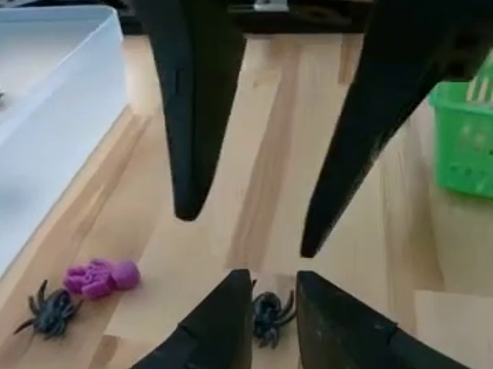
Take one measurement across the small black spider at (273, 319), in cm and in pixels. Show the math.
Physical size ≈ 2.3 cm
Endpoints: (273, 294), (273, 347)
Size in the image = 347 - 294 = 53 px
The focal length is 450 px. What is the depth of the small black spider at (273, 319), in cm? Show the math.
Distance from the camera = focal length · physical size / size in the image = 450 · 2.3 / 53 = 19.5 cm
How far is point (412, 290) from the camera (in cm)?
19.5
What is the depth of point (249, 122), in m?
0.31
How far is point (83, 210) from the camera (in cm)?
25.6
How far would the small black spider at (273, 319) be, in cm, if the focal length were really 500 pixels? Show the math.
Distance from the camera = focal length · physical size / size in the image = 500 · 2.3 / 53 = 21.7 cm
